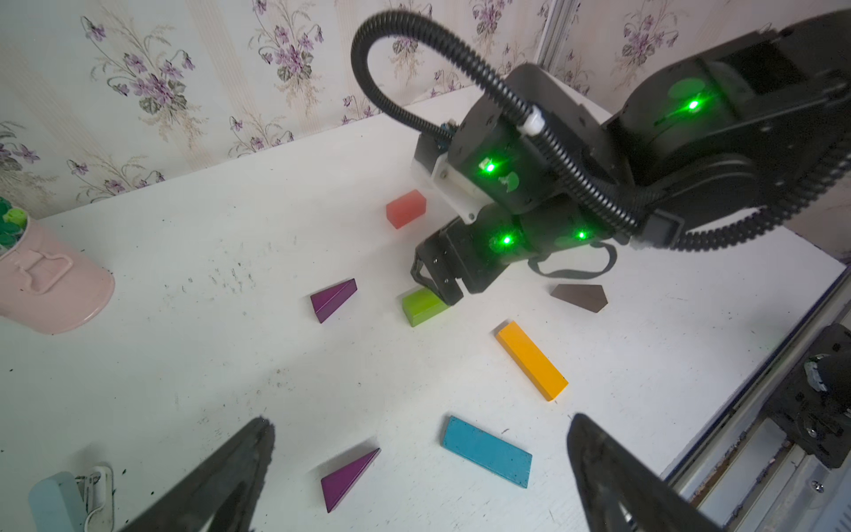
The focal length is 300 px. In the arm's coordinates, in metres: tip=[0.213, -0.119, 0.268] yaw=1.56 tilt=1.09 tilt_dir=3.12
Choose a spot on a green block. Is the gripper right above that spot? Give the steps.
Green block: at (423, 305)
Spot straight below the gripper: (414, 471)
Error right in the image: about 0.010 m
Error up in the image: about 0.163 m
Image right, in the arm's axes = (cos(yaw), sin(yaw)) = (cos(1.56), sin(1.56)) = (0.011, 1.000)
Image up, in the arm's axes = (-sin(yaw), cos(yaw)) = (-1.000, 0.011)
Move = error right * image right + error up * image up = 0.010 * (0.011, 1.000) + 0.163 * (-1.000, 0.011) = (-0.163, 0.012) m
Goal = tip + move = (0.213, -0.119) + (-0.163, 0.012) = (0.050, -0.107) m
Length of the move = sqrt((-0.163)^2 + 0.012^2) = 0.163 m
Lined up (within 0.02 m)? 0.163 >= 0.02, so no
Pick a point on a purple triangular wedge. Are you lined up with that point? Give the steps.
Purple triangular wedge: at (326, 300)
Spot straight below the gripper: (414, 471)
Error right in the image: about -0.111 m
Error up in the image: about 0.167 m
Image right, in the arm's axes = (cos(yaw), sin(yaw)) = (cos(1.56), sin(1.56)) = (0.011, 1.000)
Image up, in the arm's axes = (-sin(yaw), cos(yaw)) = (-1.000, 0.011)
Move = error right * image right + error up * image up = -0.111 * (0.011, 1.000) + 0.167 * (-1.000, 0.011) = (-0.168, -0.109) m
Goal = tip + move = (0.213, -0.119) + (-0.168, -0.109) = (0.045, -0.228) m
Length of the move = sqrt((-0.168)^2 + (-0.109)^2) = 0.200 m
Lined up (within 0.02 m)? 0.200 >= 0.02, so no
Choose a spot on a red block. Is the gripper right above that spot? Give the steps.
Red block: at (406, 207)
Spot straight below the gripper: (414, 471)
Error right in the image: about -0.015 m
Error up in the image: about 0.321 m
Image right, in the arm's axes = (cos(yaw), sin(yaw)) = (cos(1.56), sin(1.56)) = (0.011, 1.000)
Image up, in the arm's axes = (-sin(yaw), cos(yaw)) = (-1.000, 0.011)
Move = error right * image right + error up * image up = -0.015 * (0.011, 1.000) + 0.321 * (-1.000, 0.011) = (-0.321, -0.011) m
Goal = tip + move = (0.213, -0.119) + (-0.321, -0.011) = (-0.108, -0.130) m
Length of the move = sqrt((-0.321)^2 + (-0.011)^2) = 0.321 m
Lined up (within 0.02 m)? 0.321 >= 0.02, so no
